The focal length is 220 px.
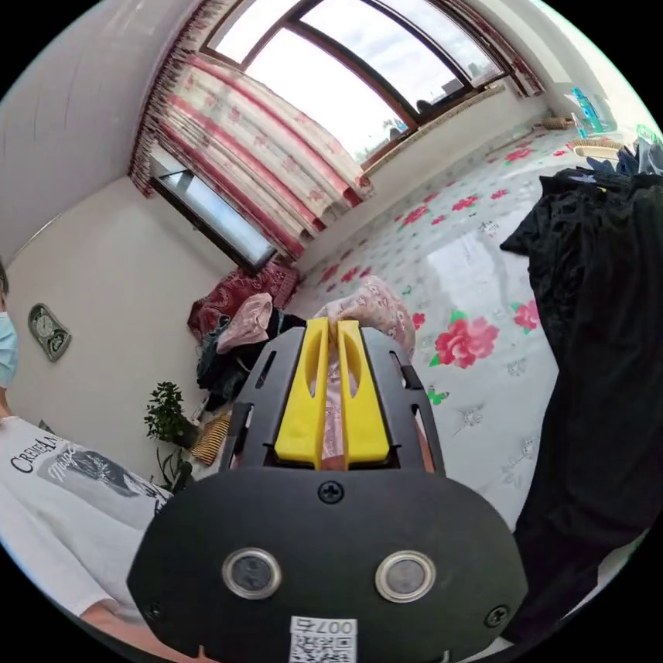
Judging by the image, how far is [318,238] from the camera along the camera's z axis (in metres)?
1.809

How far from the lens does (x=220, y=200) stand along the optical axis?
6.130 ft

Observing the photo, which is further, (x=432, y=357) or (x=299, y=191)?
(x=299, y=191)

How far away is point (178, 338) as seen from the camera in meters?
1.707

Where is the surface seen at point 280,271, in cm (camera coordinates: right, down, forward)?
(-50.5, -59.1, 206.6)

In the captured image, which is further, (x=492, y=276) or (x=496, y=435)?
(x=492, y=276)

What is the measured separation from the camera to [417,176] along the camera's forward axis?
4.358 ft

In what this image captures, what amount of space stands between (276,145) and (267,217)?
25.11 inches

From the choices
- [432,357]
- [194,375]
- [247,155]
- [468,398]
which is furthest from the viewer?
[194,375]

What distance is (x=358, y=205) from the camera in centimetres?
154.2

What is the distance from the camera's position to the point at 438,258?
0.744m

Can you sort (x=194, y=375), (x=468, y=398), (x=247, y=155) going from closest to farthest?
(x=468, y=398) → (x=247, y=155) → (x=194, y=375)

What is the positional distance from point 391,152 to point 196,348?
91.98 inches

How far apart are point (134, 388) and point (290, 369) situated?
2.102m

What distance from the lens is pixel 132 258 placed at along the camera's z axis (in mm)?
1506

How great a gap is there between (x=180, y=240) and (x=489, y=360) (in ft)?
8.890

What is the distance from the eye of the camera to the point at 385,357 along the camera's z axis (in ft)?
0.293

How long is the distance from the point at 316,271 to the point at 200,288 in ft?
4.000

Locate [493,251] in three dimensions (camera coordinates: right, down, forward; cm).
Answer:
(51.3, -24.5, 54.9)

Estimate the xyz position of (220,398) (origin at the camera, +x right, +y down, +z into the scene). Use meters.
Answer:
(-0.812, 0.498, 1.423)

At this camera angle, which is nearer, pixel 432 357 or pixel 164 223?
pixel 432 357

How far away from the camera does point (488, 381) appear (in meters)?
0.355

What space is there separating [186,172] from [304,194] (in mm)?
1419
